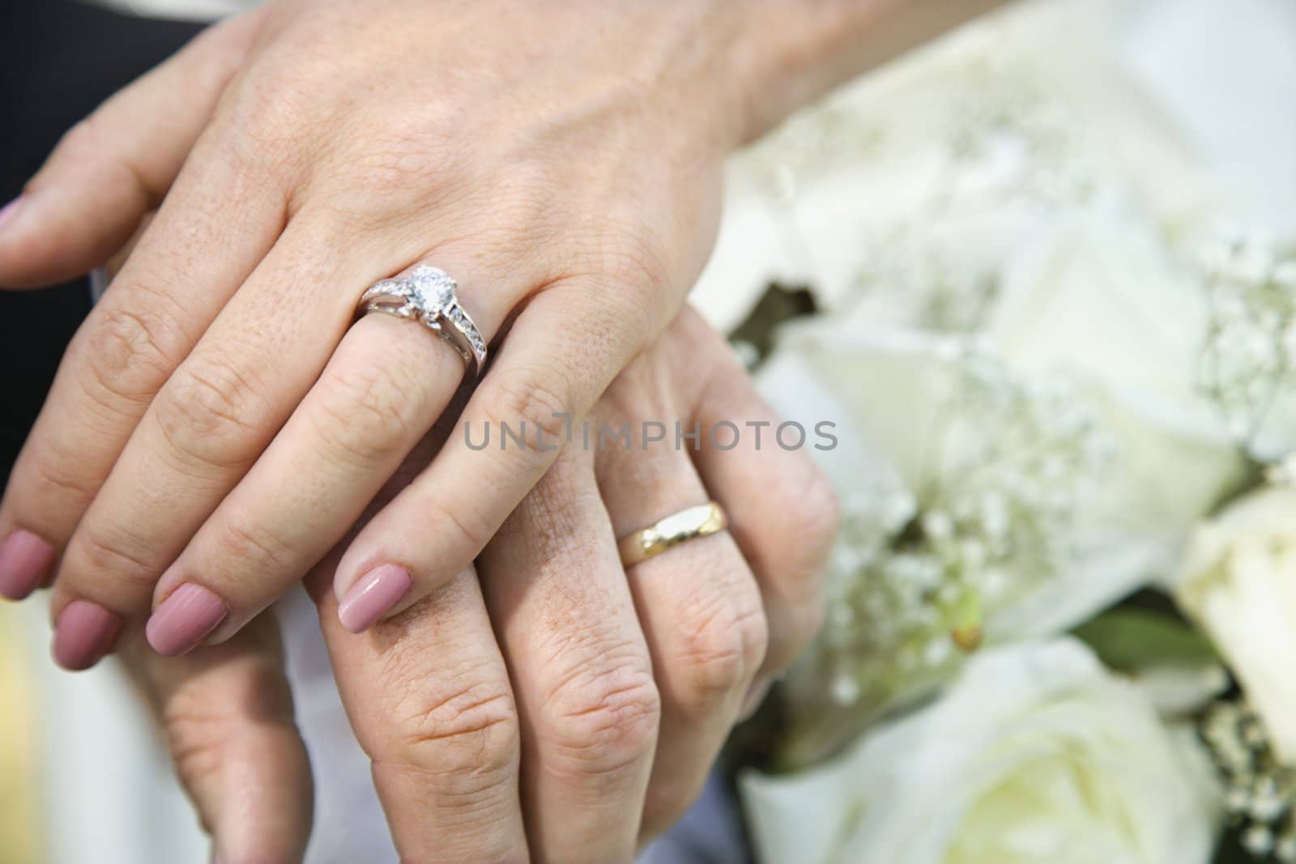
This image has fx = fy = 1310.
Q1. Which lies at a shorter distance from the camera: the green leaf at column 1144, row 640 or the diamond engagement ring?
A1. diamond engagement ring

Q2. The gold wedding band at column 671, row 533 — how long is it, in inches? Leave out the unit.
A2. 0.8

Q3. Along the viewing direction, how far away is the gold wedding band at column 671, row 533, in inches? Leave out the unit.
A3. 9.5

